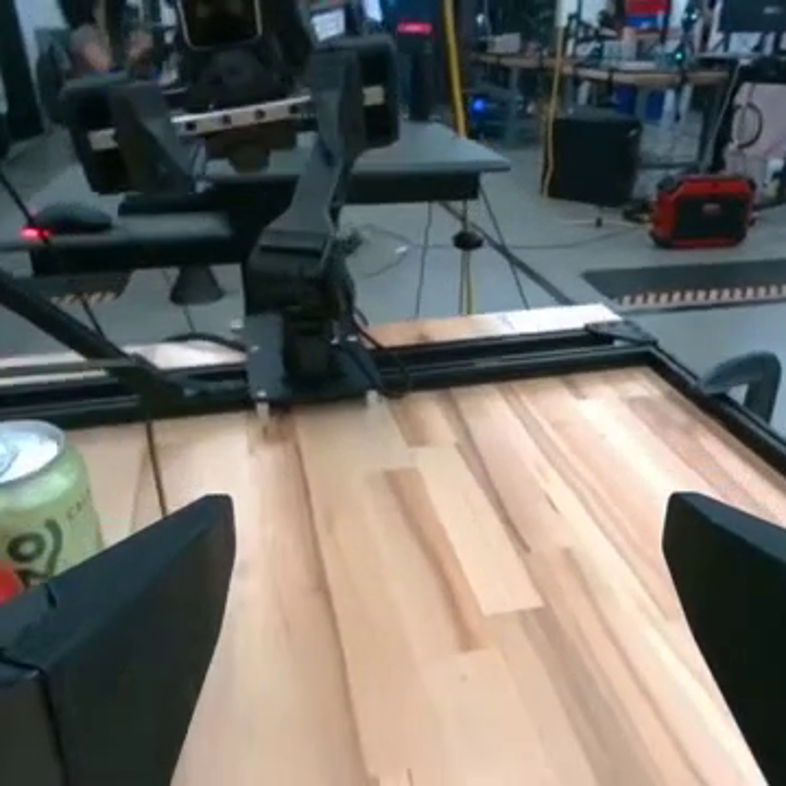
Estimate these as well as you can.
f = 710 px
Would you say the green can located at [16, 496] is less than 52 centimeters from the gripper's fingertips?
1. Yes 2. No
1. Yes
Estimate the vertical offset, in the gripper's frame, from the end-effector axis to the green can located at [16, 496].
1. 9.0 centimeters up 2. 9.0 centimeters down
2. 9.0 centimeters down
